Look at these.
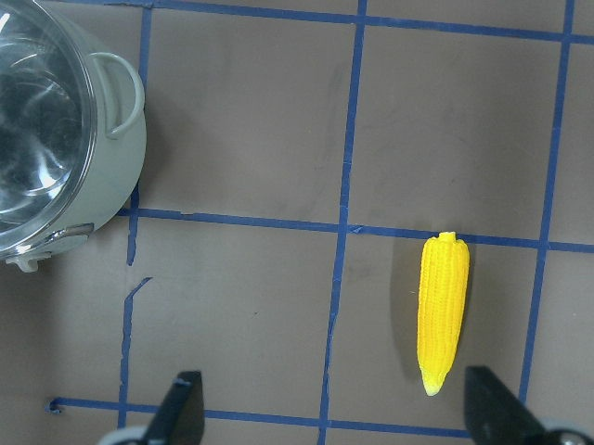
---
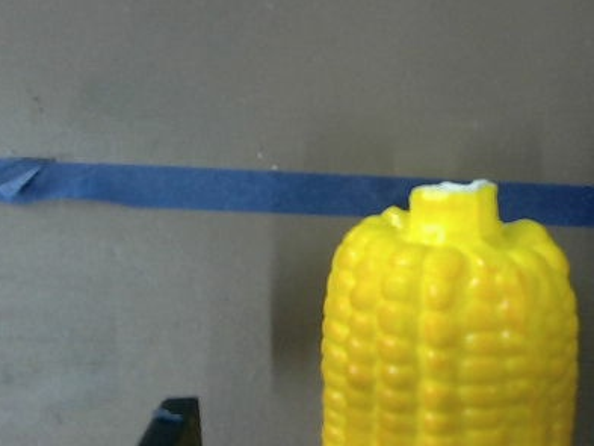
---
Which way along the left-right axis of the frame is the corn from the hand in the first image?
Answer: right
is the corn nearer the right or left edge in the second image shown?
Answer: right
